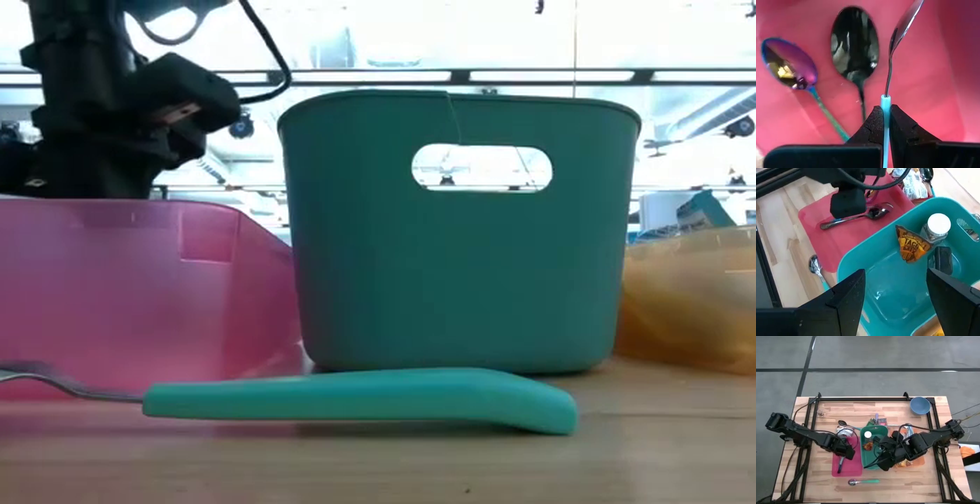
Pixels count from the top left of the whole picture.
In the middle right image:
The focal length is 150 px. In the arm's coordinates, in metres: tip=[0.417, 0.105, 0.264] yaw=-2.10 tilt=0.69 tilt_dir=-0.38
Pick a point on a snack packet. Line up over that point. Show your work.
Snack packet: pixel (910, 244)
Where the gripper would land: (903, 294)
Gap right in the image ~ 0.019 m
Gap up in the image ~ 0.099 m
Image right, in the arm's axes = (cos(yaw), sin(yaw)) = (cos(-2.10), sin(-2.10)) = (-0.505, -0.863)
Image up, in the arm's axes = (-sin(yaw), cos(yaw)) = (0.863, -0.505)
Move = gap right * image right + gap up * image up = 0.019 * (-0.505, -0.863) + 0.099 * (0.863, -0.505) = (0.076, -0.066) m
Goal = tip + move = (0.417, 0.105) + (0.076, -0.066) = (0.493, 0.039) m
Length of the move = sqrt(0.076**2 + (-0.066)**2) = 0.101 m
Already lined up (within 0.02 m)? 0.101 >= 0.02, so no
